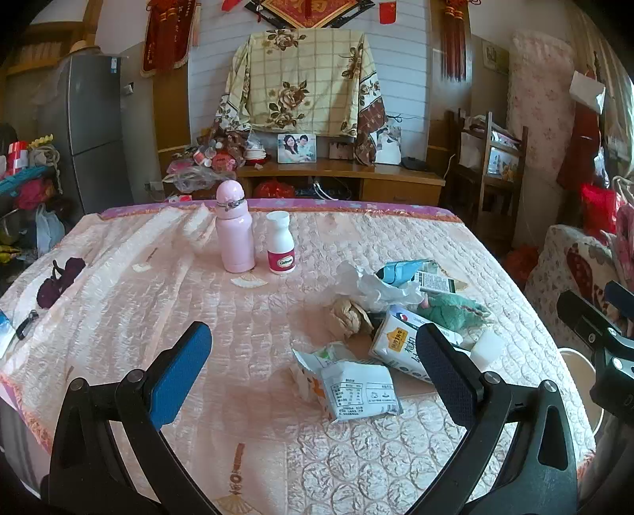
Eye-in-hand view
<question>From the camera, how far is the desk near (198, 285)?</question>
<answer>403 millimeters.</answer>
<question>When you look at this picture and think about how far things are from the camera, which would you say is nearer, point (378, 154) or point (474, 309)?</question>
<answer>Point (474, 309).</answer>
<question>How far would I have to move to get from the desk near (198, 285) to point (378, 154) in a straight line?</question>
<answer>1508 millimeters.</answer>
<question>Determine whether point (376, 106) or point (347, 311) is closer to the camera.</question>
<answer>Point (347, 311).</answer>
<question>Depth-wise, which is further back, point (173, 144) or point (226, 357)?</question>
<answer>Point (173, 144).</answer>
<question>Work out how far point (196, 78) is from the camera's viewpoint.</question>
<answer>1243 millimeters.</answer>
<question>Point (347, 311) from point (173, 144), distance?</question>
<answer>1900 millimeters.</answer>
